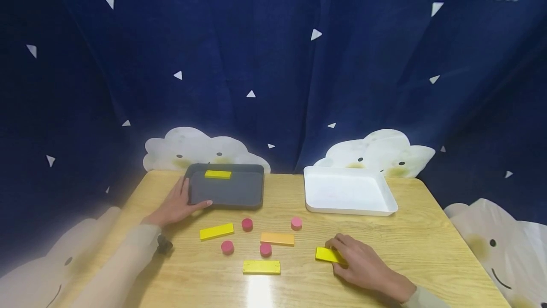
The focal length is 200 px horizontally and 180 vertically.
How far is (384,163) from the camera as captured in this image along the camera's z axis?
694mm

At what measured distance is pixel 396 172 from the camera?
705 millimetres

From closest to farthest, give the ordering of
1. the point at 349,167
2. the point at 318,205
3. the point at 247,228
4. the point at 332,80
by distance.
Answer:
the point at 332,80 < the point at 247,228 < the point at 318,205 < the point at 349,167

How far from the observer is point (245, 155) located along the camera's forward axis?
698 mm

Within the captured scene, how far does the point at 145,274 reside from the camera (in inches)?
19.28

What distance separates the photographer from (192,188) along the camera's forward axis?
68.7 centimetres

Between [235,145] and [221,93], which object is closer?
[221,93]

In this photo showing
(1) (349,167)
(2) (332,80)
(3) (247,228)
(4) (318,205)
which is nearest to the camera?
(2) (332,80)

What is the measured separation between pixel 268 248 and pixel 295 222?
0.108m

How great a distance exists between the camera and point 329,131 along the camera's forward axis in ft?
2.042

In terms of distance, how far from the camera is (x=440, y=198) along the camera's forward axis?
2.154 feet

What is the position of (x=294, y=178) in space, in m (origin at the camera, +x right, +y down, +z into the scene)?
(0.083, 0.096, 0.731)

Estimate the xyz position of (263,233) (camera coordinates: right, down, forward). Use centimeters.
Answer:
(-2.2, 24.3, 55.9)

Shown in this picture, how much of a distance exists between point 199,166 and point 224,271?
1.268 feet

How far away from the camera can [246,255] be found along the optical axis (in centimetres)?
52.0

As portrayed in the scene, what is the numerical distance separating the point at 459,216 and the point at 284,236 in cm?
51.5

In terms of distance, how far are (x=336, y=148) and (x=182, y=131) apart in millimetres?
485

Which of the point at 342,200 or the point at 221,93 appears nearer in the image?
the point at 221,93

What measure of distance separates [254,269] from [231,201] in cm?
22.6

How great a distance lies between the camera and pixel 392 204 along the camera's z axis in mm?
615

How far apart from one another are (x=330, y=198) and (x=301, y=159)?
0.166m

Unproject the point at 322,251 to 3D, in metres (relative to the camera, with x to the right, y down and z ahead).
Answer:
(0.130, 0.274, 0.516)
